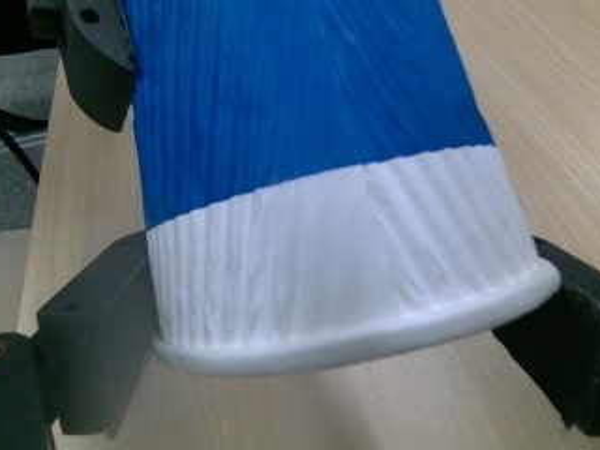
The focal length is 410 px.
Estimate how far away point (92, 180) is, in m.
0.243
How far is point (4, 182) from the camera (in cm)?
115.0
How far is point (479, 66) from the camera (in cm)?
28.9
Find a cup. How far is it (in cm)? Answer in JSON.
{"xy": [302, 141], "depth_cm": 6.4}
